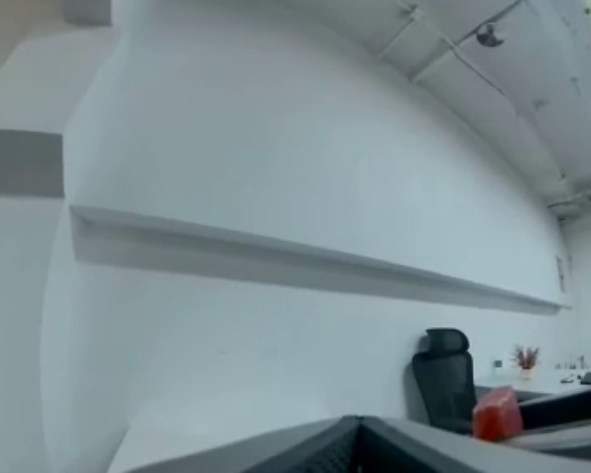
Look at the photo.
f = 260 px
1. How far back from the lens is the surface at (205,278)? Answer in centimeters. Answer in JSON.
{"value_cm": 103.7}
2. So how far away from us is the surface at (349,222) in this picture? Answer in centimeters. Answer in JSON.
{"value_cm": 120.4}
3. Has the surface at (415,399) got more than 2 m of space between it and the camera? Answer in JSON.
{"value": false}
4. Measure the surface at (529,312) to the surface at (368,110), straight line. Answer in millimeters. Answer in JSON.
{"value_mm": 2796}
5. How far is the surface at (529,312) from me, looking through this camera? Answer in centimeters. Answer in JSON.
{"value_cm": 212.3}
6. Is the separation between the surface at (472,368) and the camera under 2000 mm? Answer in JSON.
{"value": true}
